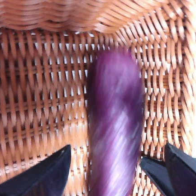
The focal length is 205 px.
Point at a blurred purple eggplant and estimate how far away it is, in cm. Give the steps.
Location: (115, 135)
Endpoints: (88, 132), (141, 132)
Apparent size = 141 - 88 = 53 px
True size: about 4.5 cm
Distance from the camera = focal length * true size / apparent size = 205 * 4.5 / 53 = 17.4 cm
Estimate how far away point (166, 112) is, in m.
0.178
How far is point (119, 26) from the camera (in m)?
0.190
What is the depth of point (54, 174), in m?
0.096
